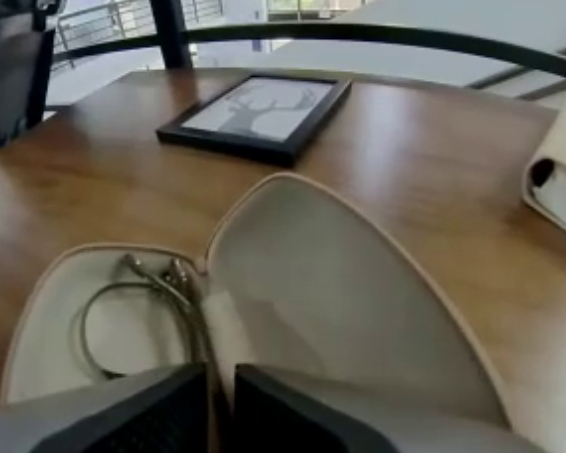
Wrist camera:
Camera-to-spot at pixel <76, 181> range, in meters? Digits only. 0.238
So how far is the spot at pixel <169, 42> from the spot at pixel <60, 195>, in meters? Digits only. 0.487
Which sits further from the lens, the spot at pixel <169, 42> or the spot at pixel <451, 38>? spot at pixel <169, 42>
